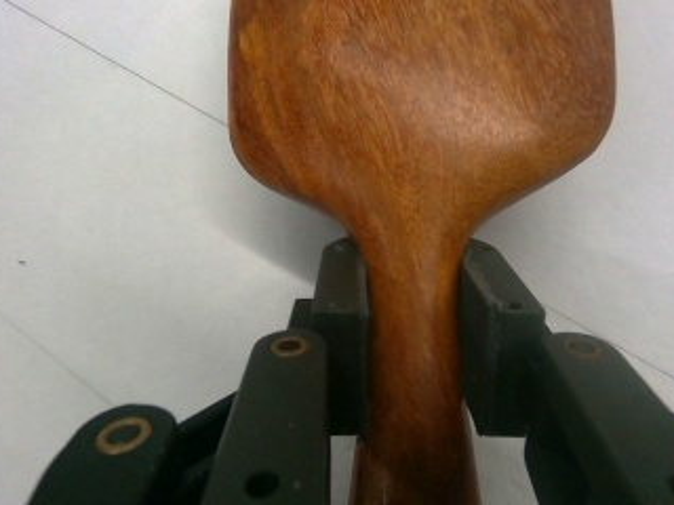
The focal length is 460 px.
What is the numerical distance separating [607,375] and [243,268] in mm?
107

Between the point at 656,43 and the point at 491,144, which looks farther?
the point at 656,43

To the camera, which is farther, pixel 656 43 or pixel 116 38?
pixel 116 38

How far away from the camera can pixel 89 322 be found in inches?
5.83

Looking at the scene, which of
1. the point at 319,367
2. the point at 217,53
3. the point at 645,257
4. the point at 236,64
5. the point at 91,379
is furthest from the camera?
the point at 217,53

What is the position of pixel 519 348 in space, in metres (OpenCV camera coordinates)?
(0.028, 0.015, 0.069)

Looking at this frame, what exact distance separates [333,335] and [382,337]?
0.042ft

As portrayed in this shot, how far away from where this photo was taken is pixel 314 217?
143 mm

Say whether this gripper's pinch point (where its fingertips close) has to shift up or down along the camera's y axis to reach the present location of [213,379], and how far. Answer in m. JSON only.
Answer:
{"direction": "down", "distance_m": 0.029}

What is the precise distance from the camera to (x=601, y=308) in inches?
4.81

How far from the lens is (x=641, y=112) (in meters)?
0.133

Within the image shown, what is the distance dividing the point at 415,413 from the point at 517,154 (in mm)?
49

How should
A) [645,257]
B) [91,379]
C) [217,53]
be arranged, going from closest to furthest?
[645,257], [91,379], [217,53]

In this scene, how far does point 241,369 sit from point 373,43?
0.097 m

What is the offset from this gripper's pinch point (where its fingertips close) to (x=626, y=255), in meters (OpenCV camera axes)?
(0.067, -0.008, 0.013)

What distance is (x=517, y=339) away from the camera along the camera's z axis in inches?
2.71

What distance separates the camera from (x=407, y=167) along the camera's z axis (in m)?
0.080

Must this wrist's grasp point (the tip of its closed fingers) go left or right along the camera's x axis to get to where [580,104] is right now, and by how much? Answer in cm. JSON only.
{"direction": "right", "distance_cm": 2.7}

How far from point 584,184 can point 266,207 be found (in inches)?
3.82

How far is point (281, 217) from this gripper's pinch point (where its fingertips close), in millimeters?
51

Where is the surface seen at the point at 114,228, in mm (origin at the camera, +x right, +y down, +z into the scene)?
(-73, -8, 155)

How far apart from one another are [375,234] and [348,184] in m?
0.010

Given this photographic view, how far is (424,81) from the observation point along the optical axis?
80 mm

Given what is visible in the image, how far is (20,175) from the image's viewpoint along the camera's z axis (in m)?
0.166

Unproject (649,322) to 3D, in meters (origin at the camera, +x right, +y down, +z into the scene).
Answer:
(0.085, 0.019, 0.119)

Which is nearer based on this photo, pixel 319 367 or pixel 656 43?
pixel 319 367

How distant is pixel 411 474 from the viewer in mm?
75
